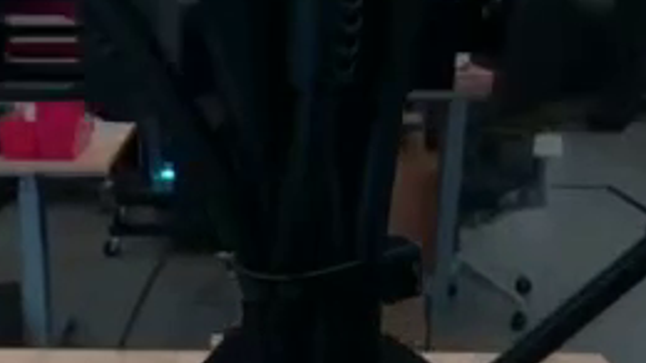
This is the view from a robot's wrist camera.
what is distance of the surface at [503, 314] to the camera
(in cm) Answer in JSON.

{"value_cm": 317.2}

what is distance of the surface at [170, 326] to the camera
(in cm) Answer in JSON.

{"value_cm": 298.5}

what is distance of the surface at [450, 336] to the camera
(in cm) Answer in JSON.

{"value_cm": 296.4}

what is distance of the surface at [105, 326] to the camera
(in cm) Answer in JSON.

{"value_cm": 291.8}

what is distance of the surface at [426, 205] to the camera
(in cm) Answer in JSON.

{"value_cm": 242.2}

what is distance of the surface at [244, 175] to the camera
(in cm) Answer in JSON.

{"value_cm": 9.1}

